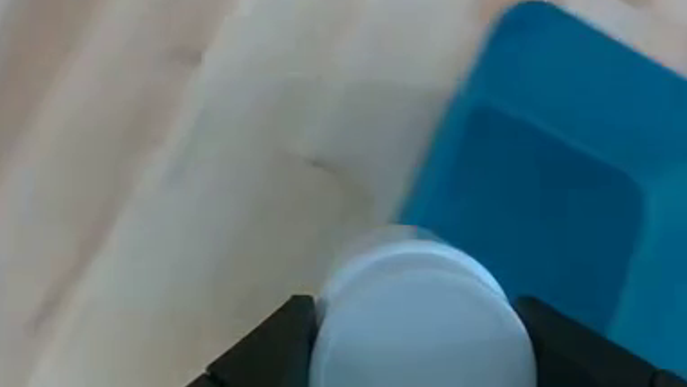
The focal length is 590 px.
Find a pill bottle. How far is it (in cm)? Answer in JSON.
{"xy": [423, 380], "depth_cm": 8.4}
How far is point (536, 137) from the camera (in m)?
0.26
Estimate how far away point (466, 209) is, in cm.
25.2
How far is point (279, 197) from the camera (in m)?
0.24
